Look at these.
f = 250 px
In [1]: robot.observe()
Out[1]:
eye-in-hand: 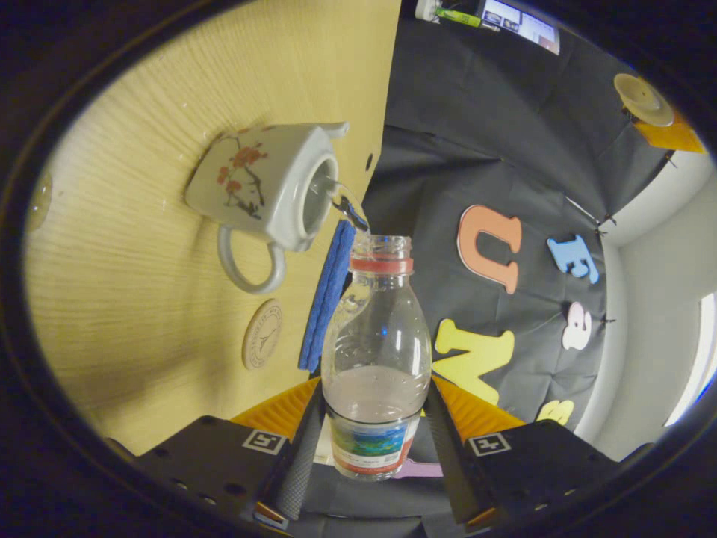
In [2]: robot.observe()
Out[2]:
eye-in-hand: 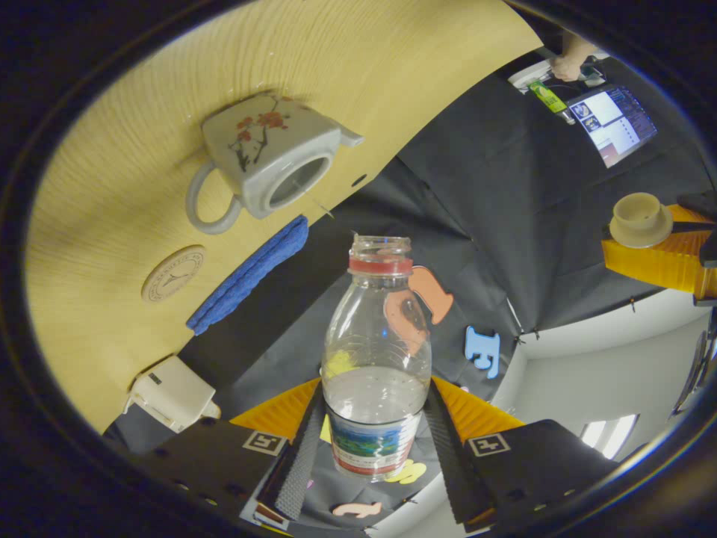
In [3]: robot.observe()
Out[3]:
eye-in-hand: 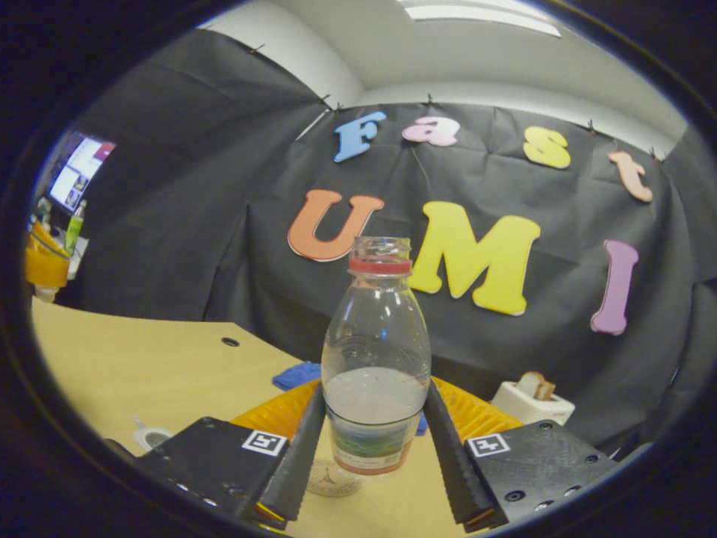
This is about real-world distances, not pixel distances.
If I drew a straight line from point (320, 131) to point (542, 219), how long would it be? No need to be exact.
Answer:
1264 mm
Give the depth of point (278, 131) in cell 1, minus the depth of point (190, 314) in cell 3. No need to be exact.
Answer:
-785 mm
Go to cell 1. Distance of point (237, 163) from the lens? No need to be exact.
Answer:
70 mm
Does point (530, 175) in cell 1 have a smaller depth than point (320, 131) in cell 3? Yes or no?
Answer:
yes
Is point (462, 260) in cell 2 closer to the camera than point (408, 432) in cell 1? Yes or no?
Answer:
no
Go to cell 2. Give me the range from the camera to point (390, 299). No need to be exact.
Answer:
110 mm
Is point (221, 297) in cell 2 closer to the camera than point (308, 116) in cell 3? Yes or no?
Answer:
yes
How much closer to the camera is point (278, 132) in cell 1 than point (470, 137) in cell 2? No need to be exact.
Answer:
691 mm
